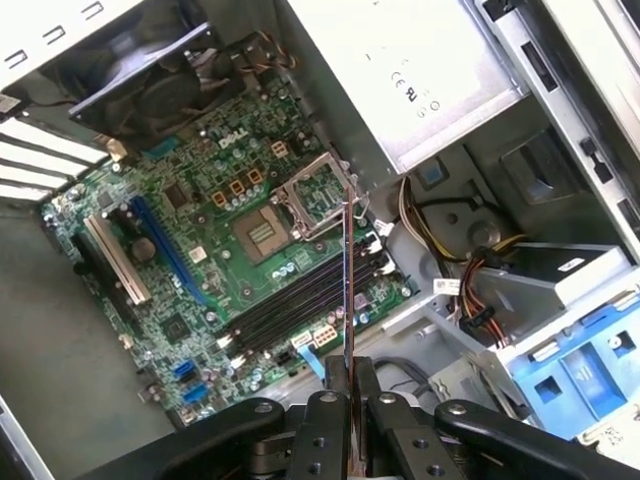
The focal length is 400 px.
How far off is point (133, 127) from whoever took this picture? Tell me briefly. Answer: Depth: 26.2 cm.
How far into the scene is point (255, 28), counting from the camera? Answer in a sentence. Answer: The camera is 28.2 cm from point (255, 28).
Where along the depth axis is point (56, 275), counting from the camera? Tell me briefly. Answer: Roughly 33.4 cm from the viewpoint.
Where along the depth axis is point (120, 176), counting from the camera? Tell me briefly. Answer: Close to 35.6 cm.
